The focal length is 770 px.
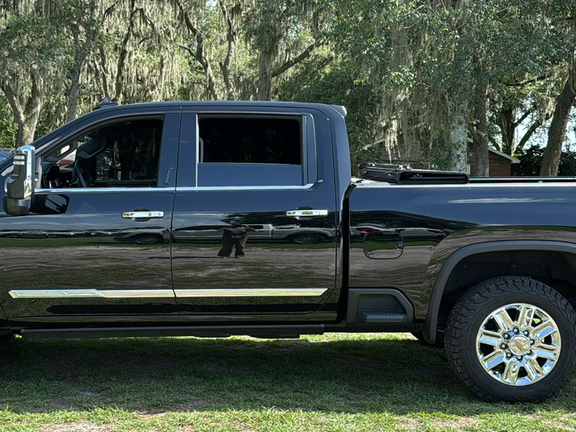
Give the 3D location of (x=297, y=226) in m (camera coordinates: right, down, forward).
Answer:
(0.06, 0.07, 4.87)

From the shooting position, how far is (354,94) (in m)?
30.6

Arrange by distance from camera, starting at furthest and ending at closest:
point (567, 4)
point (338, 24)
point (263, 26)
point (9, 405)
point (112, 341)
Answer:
point (263, 26) > point (338, 24) > point (567, 4) > point (112, 341) > point (9, 405)

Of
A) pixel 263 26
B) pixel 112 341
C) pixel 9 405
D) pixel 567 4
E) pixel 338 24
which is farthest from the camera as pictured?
pixel 263 26

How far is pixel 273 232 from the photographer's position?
4.85 meters

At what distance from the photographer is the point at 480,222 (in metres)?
4.94

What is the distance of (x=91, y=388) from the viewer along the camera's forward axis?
5.21m

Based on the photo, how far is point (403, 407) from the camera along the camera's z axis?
16.3 feet

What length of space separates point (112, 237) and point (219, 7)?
2620cm

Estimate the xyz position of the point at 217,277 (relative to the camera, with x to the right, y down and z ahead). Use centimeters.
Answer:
(-44, 39, 485)

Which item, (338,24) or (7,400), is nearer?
(7,400)

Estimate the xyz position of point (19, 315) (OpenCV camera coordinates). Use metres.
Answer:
(-1.73, 0.64, 4.88)

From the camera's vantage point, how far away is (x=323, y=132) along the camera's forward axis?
16.9ft

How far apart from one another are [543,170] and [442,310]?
19.4 m

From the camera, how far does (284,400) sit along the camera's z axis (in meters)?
5.03

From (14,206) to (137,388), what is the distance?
1497 millimetres

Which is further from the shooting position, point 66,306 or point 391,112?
point 391,112

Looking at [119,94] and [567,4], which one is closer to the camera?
[567,4]

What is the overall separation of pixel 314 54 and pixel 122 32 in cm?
831

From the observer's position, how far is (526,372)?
16.5ft

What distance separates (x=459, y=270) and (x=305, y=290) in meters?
1.07

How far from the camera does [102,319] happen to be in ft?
16.2

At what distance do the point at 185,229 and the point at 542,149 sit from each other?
106ft
